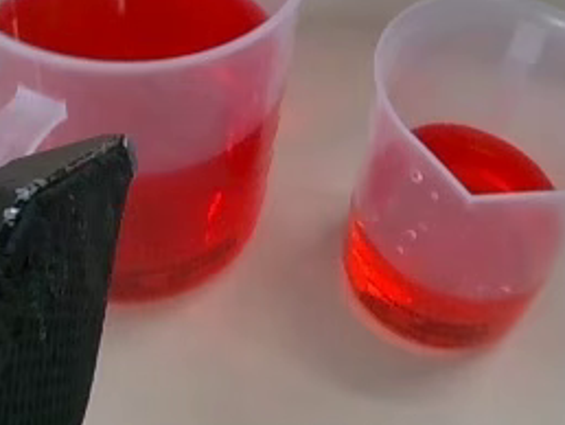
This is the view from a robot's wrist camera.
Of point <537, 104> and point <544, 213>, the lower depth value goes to point <544, 213>.
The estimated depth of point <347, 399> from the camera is 0.258 meters.
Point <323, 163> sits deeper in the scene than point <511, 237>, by 0.084 meters.
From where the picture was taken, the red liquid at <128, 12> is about 0.254 meters away.
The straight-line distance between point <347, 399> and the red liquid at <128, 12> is 0.131 meters.
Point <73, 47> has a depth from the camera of 0.246 meters.
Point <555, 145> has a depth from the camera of 0.257 meters.
